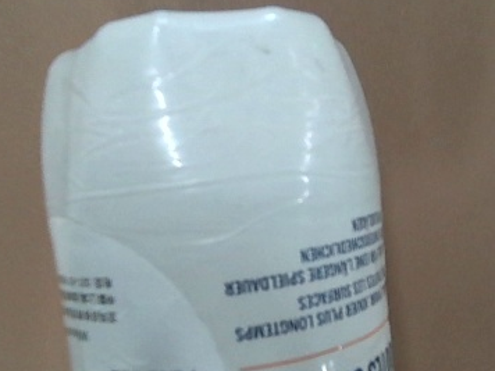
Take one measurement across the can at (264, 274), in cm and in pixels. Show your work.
Real size ≈ 6.5 cm
Opposite edges: (61, 290), (385, 265)
Size in pixels = √((385 - 61)² + (290 - 265)²) = 325 px
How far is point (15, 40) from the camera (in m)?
0.225
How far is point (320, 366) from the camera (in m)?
0.099
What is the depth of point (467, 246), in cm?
24.7
